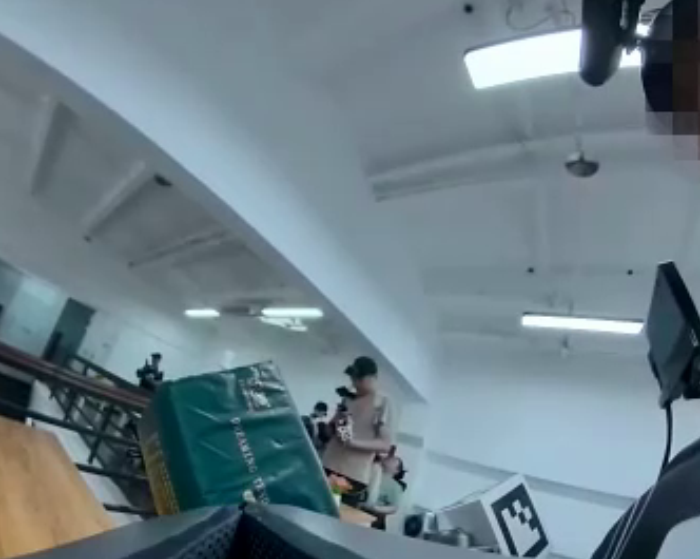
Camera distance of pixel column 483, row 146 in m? 2.84
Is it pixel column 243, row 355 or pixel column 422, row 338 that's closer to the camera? pixel column 422, row 338
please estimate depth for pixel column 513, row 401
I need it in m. 4.27
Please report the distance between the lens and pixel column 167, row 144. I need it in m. 1.47
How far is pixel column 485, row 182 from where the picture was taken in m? 2.87
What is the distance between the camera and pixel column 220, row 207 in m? 1.81
